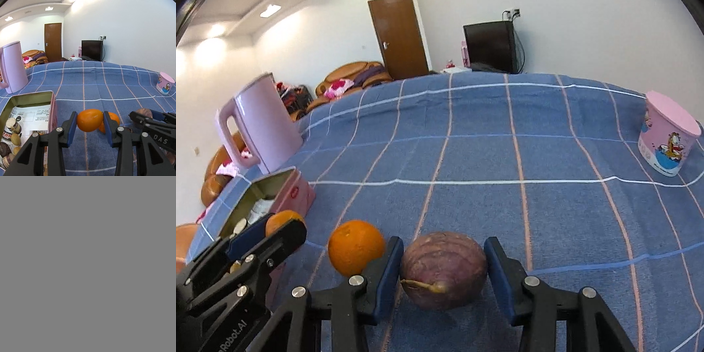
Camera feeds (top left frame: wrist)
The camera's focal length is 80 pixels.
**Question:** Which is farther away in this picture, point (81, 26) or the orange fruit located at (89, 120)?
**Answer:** Point (81, 26)

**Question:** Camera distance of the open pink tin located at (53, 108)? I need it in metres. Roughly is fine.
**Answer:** Approximately 0.15 metres

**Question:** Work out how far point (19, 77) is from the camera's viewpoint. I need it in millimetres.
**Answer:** Approximately 268 millimetres

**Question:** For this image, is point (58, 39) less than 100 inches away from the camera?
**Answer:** No

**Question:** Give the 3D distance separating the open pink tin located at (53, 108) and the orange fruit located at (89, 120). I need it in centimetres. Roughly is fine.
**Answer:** Approximately 9 centimetres

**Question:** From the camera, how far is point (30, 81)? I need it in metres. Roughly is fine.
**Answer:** Approximately 0.33 metres

